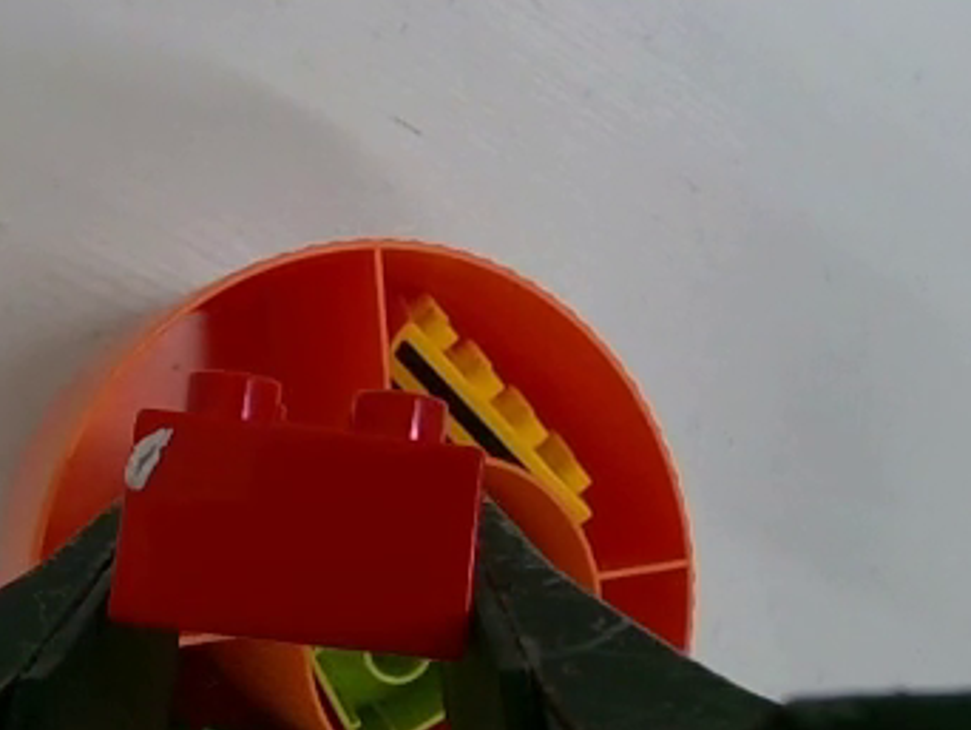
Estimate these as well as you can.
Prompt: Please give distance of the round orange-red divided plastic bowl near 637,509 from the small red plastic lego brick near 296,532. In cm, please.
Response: 17.0

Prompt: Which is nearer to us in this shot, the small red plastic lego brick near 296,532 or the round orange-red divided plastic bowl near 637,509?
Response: small red plastic lego brick

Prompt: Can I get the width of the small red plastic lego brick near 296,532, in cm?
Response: 2.1

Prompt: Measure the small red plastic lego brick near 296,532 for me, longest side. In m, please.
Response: 0.034

